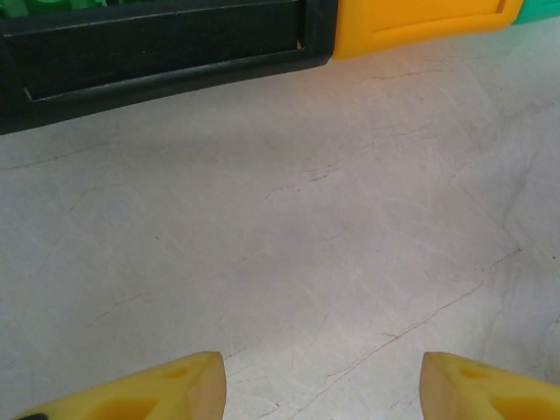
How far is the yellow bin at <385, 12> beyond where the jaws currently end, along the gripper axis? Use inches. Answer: 4.6in
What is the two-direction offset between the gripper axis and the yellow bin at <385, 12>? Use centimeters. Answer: right 2.6cm / up 7.9cm
